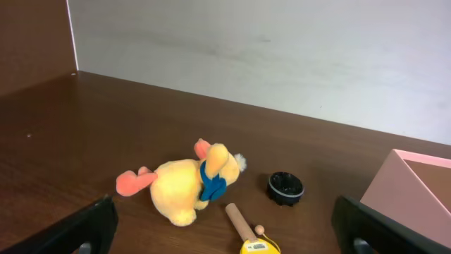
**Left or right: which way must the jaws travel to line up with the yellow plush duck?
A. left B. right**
A

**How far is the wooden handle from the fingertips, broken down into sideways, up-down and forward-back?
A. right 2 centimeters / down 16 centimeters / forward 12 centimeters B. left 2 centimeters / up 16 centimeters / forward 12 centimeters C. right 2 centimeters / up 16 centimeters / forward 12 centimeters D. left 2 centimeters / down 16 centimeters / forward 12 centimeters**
A

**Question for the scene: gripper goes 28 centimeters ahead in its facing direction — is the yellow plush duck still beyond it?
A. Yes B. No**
B

